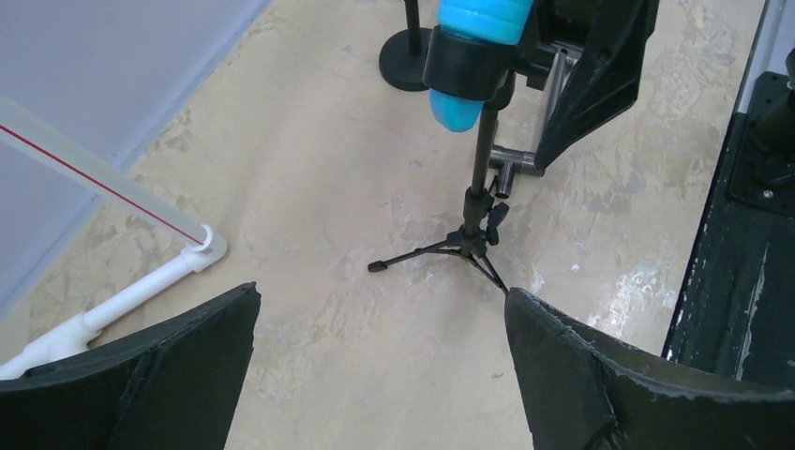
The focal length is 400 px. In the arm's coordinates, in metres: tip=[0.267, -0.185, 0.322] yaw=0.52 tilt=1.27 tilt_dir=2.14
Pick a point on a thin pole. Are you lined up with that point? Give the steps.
Thin pole: pixel (28, 135)
Spot straight below the gripper: (432, 370)
Gap right in the image: about -0.246 m
Gap up in the image: about 0.124 m
Image right, in the arm's axes = (cos(yaw), sin(yaw)) = (cos(0.52), sin(0.52)) = (0.868, 0.497)
Image up, in the arm's axes = (-sin(yaw), cos(yaw)) = (-0.497, 0.868)
Move = gap right * image right + gap up * image up = -0.246 * (0.868, 0.497) + 0.124 * (-0.497, 0.868) = (-0.275, -0.015) m
Goal = tip + move = (0.267, -0.185) + (-0.275, -0.015) = (-0.008, -0.200) m
Length of the move = sqrt((-0.275)^2 + (-0.015)^2) = 0.275 m
Lined up (within 0.02 m)? 0.275 >= 0.02, so no
